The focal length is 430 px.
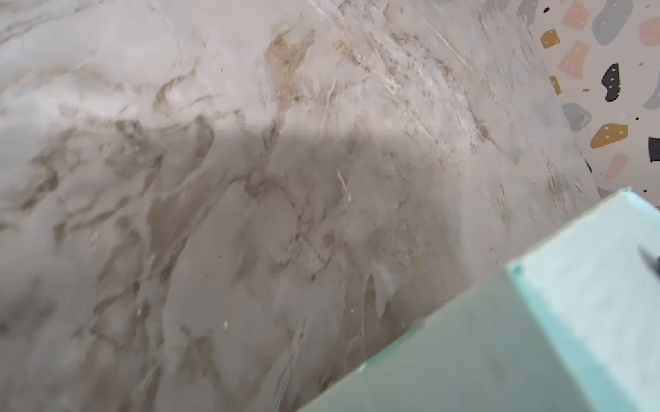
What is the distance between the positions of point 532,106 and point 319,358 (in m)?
0.444

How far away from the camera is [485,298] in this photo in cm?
7.9

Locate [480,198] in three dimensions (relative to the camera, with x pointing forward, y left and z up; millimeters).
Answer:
(371, -108, 4)

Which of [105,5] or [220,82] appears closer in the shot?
[105,5]

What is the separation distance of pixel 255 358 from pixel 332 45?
19.3 centimetres

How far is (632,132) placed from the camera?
0.675 m

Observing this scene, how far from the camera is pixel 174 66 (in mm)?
182

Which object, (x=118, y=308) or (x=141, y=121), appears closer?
(x=118, y=308)

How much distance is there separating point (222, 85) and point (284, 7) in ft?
0.271

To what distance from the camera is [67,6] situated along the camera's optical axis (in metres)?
0.150

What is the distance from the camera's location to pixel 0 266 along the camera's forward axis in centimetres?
10.8

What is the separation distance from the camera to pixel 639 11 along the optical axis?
2.155ft

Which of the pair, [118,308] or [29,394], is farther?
[118,308]

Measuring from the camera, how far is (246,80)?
0.214 metres

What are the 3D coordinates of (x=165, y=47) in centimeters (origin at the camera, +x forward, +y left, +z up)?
(18.1, 7.3, 6.5)

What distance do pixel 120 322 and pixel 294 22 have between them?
19.5cm

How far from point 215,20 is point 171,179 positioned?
90mm

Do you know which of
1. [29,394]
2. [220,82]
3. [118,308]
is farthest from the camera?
[220,82]

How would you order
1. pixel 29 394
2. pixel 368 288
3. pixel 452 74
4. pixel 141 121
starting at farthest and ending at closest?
pixel 452 74
pixel 368 288
pixel 141 121
pixel 29 394

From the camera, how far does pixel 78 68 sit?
0.146 metres

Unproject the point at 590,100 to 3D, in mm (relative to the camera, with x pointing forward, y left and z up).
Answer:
(693, -332, 131)

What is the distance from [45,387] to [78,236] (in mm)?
45

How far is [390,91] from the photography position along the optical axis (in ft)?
1.049
